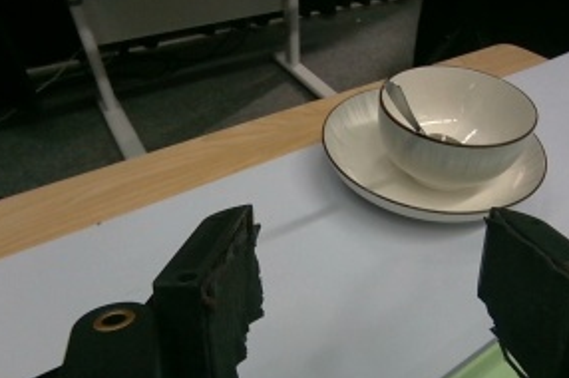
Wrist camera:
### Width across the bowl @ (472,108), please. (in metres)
About 0.108 m, judging by the image.

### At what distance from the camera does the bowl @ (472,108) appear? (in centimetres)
Maybe 35.5 cm.

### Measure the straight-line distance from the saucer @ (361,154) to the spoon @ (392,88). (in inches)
Around 2.4 in.

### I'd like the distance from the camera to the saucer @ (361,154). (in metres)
0.375 m or so.

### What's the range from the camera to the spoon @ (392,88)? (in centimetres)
Looks like 34.1 cm.

